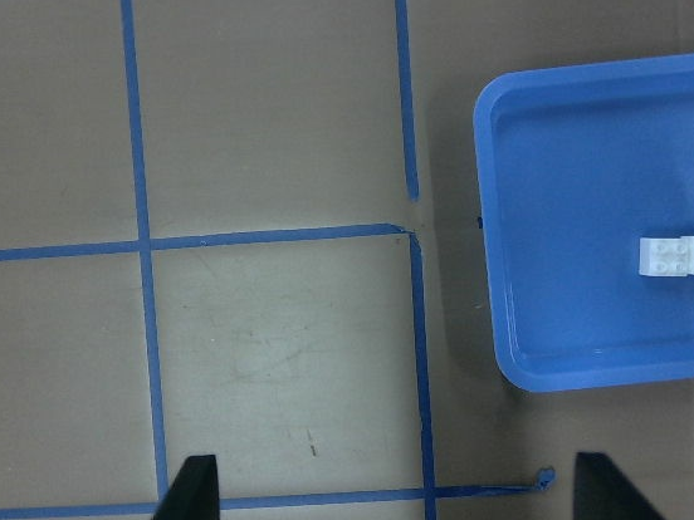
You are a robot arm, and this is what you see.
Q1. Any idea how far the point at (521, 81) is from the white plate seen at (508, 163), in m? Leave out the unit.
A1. white plate not visible

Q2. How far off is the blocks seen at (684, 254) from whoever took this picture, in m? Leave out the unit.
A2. 0.484

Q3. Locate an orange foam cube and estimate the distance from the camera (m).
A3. not found

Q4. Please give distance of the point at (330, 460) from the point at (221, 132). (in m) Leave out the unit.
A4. 0.310

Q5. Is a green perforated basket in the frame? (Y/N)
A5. N

